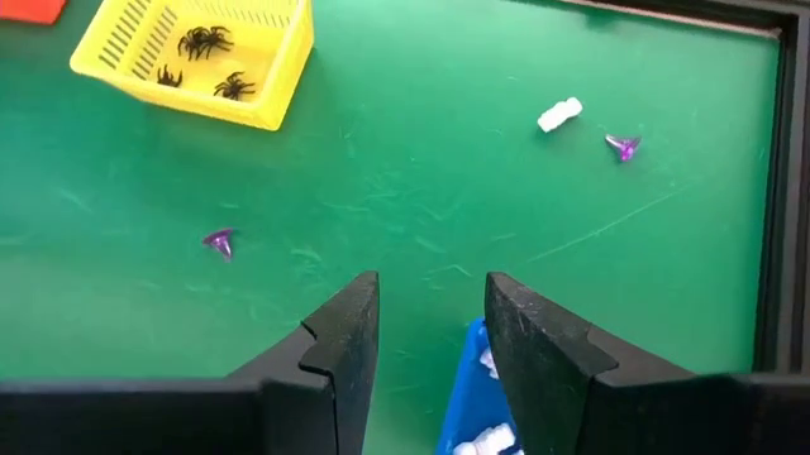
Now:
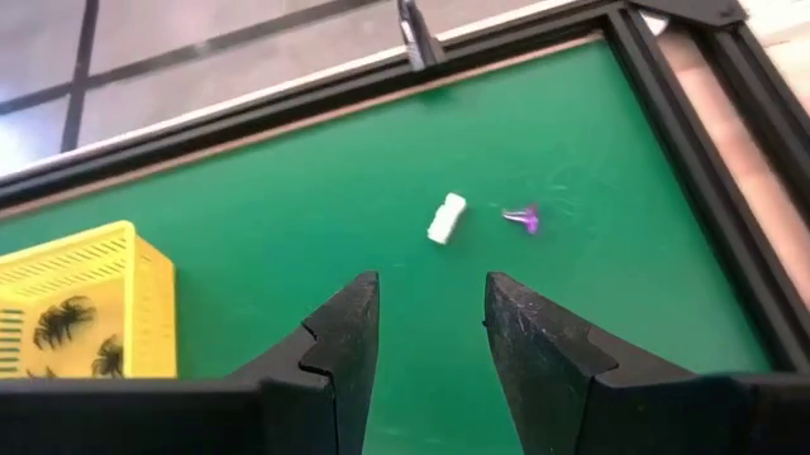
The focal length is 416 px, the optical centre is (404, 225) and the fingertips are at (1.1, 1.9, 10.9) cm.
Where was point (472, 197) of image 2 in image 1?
[588, 111]
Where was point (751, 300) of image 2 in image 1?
[772, 287]
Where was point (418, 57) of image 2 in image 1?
out of view
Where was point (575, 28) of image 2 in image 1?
[759, 16]
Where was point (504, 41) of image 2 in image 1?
out of view
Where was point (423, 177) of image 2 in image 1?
[557, 74]
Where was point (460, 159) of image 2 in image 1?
[593, 77]
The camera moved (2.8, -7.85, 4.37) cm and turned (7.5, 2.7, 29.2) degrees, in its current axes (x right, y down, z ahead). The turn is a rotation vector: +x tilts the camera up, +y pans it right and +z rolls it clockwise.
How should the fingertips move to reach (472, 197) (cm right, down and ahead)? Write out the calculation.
Match in image 1: (588, 111)
Lens distortion: small
Without the rotation = (588, 111) rotated by (-7.5, -2.7, -29.2) degrees = (498, 101)
Disparity in y = 101 - 197 = -96 px
Pixels from centre = 101 - 225 = -124 px
Depth = (focal length * move down - pixels from centre * move ahead) / disparity = (416 * (-7.85) - (-124) * 4.37) / (-96) = (-3265.6 - (-541.88)) / (-96) = -2723.72 / (-96) = 28.4 cm
Right of the camera = (x - centre x) * depth / focal length = (472 - 404) * 28.4 / 416 = 4.6 cm
Down from the camera = (y - centre y) * depth / focal length = (197 - 225) * 28.4 / 416 = -1.9 cm
Offset = (right, down, depth) - fingertips = (4.6, -1.9, 28.4) - (1.1, 1.9, 10.9) = (3.5, -3.8, 17.5) cm
Would closing now pinch that exact spot? no
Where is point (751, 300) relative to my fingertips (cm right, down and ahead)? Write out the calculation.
Match in image 1: (772, 287)
Lens distortion: small
Without the rotation = (772, 287) rotated by (-7.5, -2.7, -29.2) degrees = (736, 160)
Disparity in y = 160 - 300 = -140 px
Pixels from centre = 160 - 225 = -65 px
Depth = (focal length * move down - pixels from centre * move ahead) / disparity = (416 * (-7.85) - (-65) * 4.37) / (-140) = (-3265.6 - (-284.05)) / (-140) = -2981.55 / (-140) = 21.3 cm
Right of the camera ≈ 18.0 cm
Down from the camera ≈ 3.9 cm
Offset = (right, down, depth) - fingertips = (18.0, 3.9, 21.3) - (1.1, 1.9, 10.9) = (16.9, 2.0, 10.4) cm
Would closing now pinch that exact spot? no
